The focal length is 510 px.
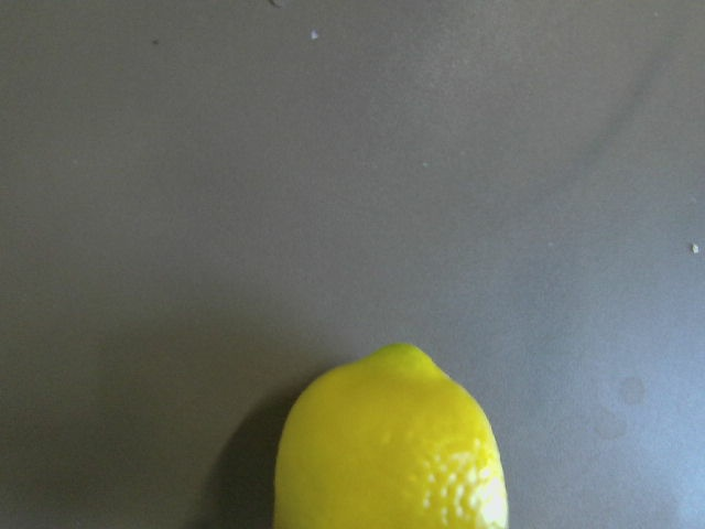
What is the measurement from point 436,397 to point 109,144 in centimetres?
12.0

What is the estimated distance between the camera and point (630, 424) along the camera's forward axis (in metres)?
0.198

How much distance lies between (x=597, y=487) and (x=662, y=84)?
15.8cm

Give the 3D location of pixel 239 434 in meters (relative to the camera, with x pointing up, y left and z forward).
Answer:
(-0.055, 0.037, 0.164)

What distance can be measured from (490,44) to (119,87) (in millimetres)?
125

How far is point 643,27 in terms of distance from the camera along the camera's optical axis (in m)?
0.195

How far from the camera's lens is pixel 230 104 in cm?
16.2

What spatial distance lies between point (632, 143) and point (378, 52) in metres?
0.105

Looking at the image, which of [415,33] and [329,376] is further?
[415,33]

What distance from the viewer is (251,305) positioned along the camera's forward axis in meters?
0.165

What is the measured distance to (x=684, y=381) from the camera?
0.203m

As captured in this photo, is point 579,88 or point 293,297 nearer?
point 293,297

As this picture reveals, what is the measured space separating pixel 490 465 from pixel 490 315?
68 millimetres

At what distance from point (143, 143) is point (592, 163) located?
15.8 centimetres

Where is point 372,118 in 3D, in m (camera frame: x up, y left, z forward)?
(0.049, -0.006, 0.172)

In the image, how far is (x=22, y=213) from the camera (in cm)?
14.9

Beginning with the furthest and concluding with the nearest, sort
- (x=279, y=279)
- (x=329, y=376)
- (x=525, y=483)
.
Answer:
(x=525, y=483), (x=279, y=279), (x=329, y=376)

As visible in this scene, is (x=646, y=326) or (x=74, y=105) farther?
(x=646, y=326)

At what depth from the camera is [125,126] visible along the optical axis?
15.5 centimetres

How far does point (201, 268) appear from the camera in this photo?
16.1 cm

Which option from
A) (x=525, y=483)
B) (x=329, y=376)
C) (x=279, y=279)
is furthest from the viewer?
(x=525, y=483)

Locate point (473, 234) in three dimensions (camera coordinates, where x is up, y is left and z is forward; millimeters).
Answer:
(10, -42, 181)

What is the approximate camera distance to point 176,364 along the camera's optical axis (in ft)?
0.524
